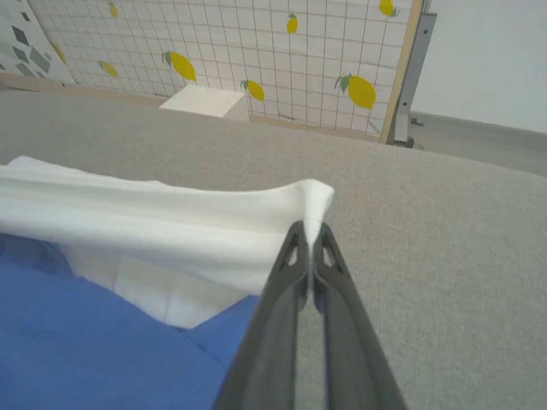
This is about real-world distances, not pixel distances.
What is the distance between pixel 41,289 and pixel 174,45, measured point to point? That's roughly 91.2 centimeters.
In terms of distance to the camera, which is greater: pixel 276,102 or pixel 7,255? I'd go with pixel 276,102.
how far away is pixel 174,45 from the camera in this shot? About 92.2 centimeters.
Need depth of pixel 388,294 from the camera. Its depth is about 22.3 centimeters.
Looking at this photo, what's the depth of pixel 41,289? 22.6 centimeters or so.
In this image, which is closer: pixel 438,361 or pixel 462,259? Pixel 438,361 is nearer.
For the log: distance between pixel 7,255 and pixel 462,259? Close to 39.9 centimeters.
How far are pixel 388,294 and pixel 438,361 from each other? Straight line: 5.7 centimeters.
